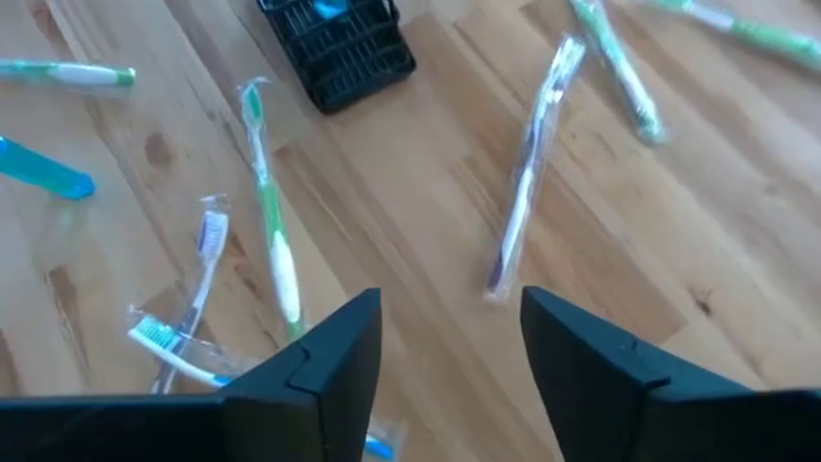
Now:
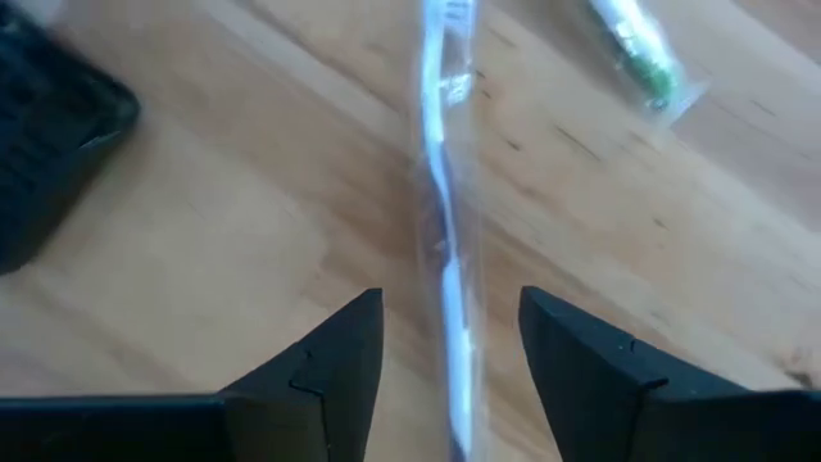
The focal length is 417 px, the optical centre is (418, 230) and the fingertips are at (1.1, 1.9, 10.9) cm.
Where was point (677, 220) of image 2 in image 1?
[649, 196]
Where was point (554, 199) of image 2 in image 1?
[588, 167]
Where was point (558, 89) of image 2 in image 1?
[601, 118]
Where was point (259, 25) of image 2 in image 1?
[475, 56]
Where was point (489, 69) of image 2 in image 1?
[570, 101]
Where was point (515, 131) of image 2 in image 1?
[576, 131]
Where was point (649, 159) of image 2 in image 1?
[639, 162]
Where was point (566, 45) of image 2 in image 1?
[609, 100]
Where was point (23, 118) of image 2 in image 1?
[375, 54]
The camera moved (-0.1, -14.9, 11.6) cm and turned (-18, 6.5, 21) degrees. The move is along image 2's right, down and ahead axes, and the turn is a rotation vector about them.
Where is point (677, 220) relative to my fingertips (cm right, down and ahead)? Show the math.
Match in image 1: (649, 196)
Lens distortion: small
Without the rotation = (649, 196) rotated by (18, -6.5, -21) degrees = (559, -15)
Parallax in y = -15 - 220 = -235 px
Pixels from centre = -15 - 230 = -245 px
Depth = (focal length · move down - pixels from centre · move ahead) / parallax = (417 · (-14.9) - (-245) · 11.6) / (-235) = (-6213.3 - (-2842)) / (-235) = -3371.3 / (-235) = 14.3 cm
Right of the camera = (x - centre x) · depth / focal length = (677 - 418) · 14.3 / 417 = 8.9 cm
Down from the camera = (y - centre y) · depth / focal length = (220 - 230) · 14.3 / 417 = -0.3 cm
Offset = (right, down, depth) - fingertips = (8.9, -0.3, 14.3) - (1.1, 1.9, 10.9) = (7.8, -2.2, 3.4) cm
Is that point where the fingertips would close? no
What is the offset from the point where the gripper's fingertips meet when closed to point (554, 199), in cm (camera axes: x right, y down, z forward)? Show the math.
Match in image 1: (588, 167)
Lens distortion: small
Without the rotation = (588, 167) rotated by (18, -6.5, -21) degrees = (492, -27)
Parallax in y = -27 - 199 = -226 px
Pixels from centre = -27 - 230 = -257 px
Depth = (focal length · move down - pixels from centre · move ahead) / parallax = (417 · (-14.9) - (-257) · 11.6) / (-226) = (-6213.3 - (-2981.2)) / (-226) = -3232.1 / (-226) = 14.3 cm
Right of the camera = (x - centre x) · depth / focal length = (554 - 418) · 14.3 / 417 = 4.7 cm
Down from the camera = (y - centre y) · depth / focal length = (199 - 230) · 14.3 / 417 = -1.1 cm
Offset = (right, down, depth) - fingertips = (4.7, -1.1, 14.3) - (1.1, 1.9, 10.9) = (3.6, -3.0, 3.4) cm
Is that point where the fingertips would close? no
